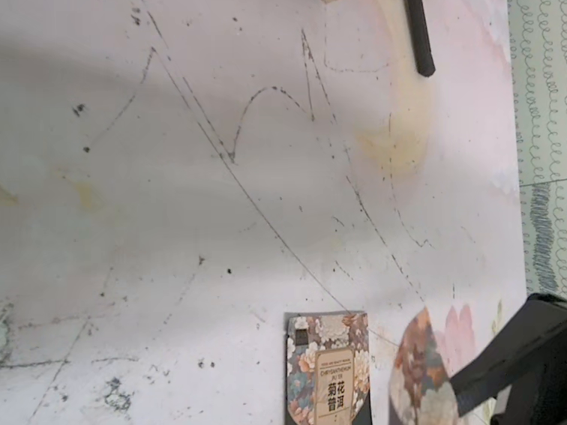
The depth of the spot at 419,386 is 11.8 cm.
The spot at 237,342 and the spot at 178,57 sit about 12.4 cm from each other.
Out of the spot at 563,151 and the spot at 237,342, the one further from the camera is the spot at 563,151.
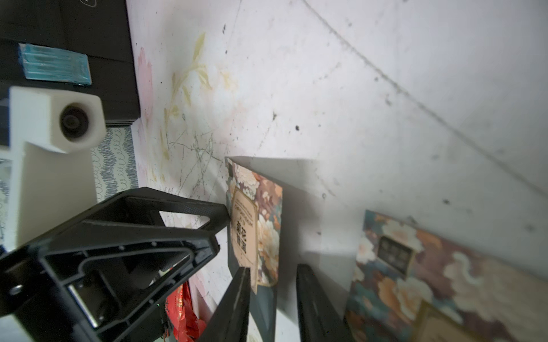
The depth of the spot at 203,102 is 16.2 cm.
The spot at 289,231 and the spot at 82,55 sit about 43.0 cm from each other.
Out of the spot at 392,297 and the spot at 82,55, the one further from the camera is the spot at 82,55.
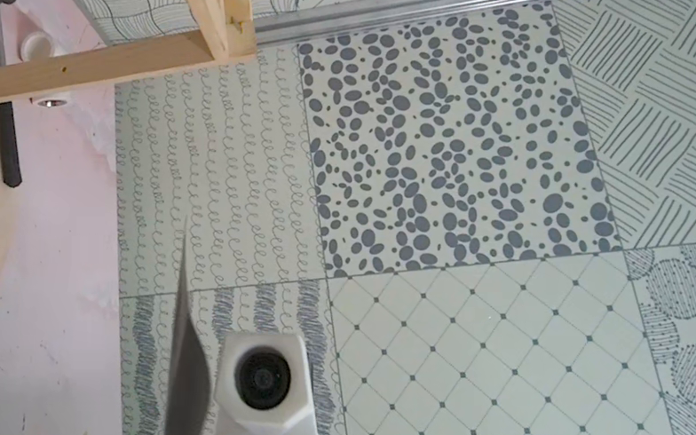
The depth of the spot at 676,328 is 80.2 cm.
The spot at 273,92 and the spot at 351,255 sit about 24.1 cm from each other.
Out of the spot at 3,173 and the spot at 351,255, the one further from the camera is the spot at 351,255.
